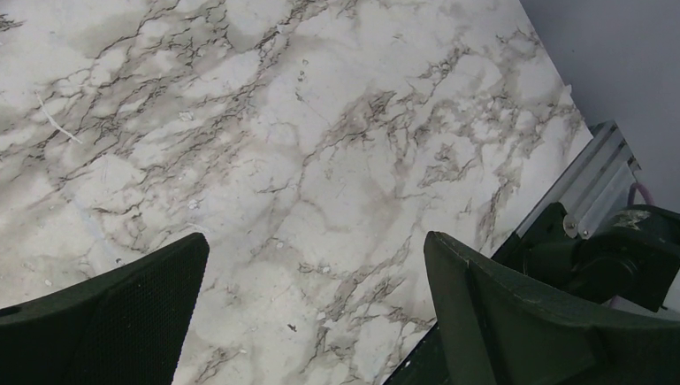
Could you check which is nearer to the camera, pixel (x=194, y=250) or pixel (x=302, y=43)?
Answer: pixel (x=194, y=250)
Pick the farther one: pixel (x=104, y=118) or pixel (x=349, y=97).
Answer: pixel (x=349, y=97)
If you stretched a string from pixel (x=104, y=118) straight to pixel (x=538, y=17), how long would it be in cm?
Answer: 59.3
